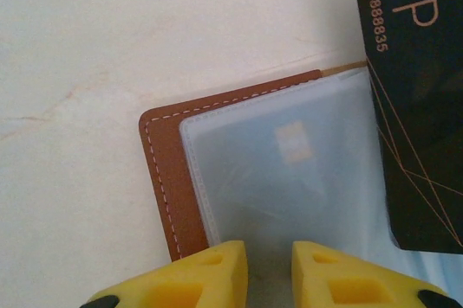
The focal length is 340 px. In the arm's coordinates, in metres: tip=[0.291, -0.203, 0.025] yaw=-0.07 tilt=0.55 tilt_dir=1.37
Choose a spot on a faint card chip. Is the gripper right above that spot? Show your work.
Faint card chip: at (292, 141)
Where the gripper would land: (266, 253)
Gap right in the picture ≈ 0.008 m
Gap up in the picture ≈ 0.033 m
Picture right, in the arm's axes = (cos(yaw), sin(yaw)) = (cos(-0.07), sin(-0.07)) = (0.998, -0.070)
Picture up, in the arm's axes = (-sin(yaw), cos(yaw)) = (0.070, 0.998)
Move = gap right × picture right + gap up × picture up = 0.008 × (0.998, -0.070) + 0.033 × (0.070, 0.998) = (0.010, 0.032) m
Goal = tip + move = (0.291, -0.203) + (0.010, 0.032) = (0.301, -0.171) m
Length of the move = √(0.010² + 0.032²) = 0.034 m
Lined up (within 0.02 m)? 0.034 ≥ 0.02, so no
